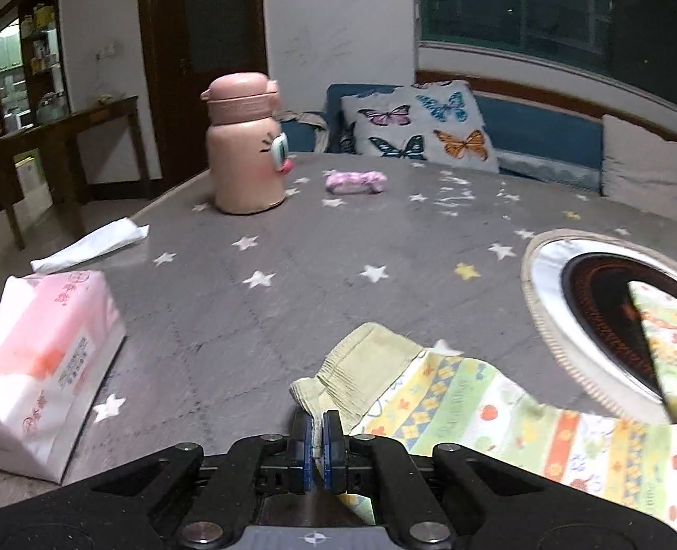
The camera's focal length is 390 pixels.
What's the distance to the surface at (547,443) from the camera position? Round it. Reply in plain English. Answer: The surface at (547,443) sits about 0.15 m away.
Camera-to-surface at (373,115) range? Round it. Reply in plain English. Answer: Close to 1.55 m.
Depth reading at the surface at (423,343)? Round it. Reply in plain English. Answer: Close to 0.23 m.
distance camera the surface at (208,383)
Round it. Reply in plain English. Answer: Close to 0.20 m.
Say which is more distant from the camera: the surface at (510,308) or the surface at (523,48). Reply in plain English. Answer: The surface at (523,48) is the more distant one.
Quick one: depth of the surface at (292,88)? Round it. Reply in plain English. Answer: Its depth is about 1.94 m.
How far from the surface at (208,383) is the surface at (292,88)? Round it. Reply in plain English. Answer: roughly 2.05 m
